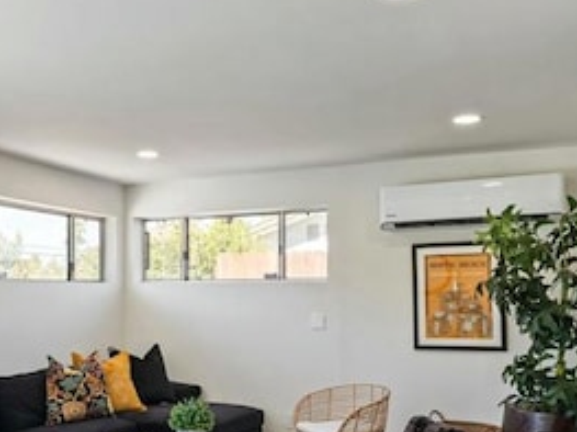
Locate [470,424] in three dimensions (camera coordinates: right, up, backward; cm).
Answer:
(131, -154, -526)

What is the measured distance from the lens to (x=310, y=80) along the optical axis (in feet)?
12.1

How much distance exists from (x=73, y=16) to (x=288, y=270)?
3.63 meters

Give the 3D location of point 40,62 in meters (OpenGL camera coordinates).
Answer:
(-1.14, 0.69, -3.22)

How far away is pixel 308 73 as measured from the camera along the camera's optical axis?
359 centimetres

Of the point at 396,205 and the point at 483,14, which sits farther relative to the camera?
the point at 396,205

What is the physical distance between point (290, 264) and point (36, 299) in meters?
2.13

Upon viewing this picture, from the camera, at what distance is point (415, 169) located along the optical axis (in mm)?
5696

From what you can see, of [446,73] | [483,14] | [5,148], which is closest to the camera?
[483,14]

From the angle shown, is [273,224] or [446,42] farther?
[273,224]

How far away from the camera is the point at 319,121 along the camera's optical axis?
4517 millimetres

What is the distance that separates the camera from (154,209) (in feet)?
21.2

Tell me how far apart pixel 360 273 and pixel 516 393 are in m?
1.45

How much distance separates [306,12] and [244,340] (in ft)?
12.2

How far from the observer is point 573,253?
207 inches

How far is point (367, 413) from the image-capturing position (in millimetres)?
4673

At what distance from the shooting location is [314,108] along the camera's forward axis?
166 inches

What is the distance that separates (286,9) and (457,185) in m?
2.88

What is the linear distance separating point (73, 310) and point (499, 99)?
363 centimetres

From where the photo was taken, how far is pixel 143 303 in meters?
6.42

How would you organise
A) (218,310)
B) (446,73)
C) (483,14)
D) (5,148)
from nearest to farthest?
(483,14) → (446,73) → (5,148) → (218,310)

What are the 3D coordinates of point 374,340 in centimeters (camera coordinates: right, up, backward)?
(66, -100, -565)

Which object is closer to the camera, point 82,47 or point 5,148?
point 82,47
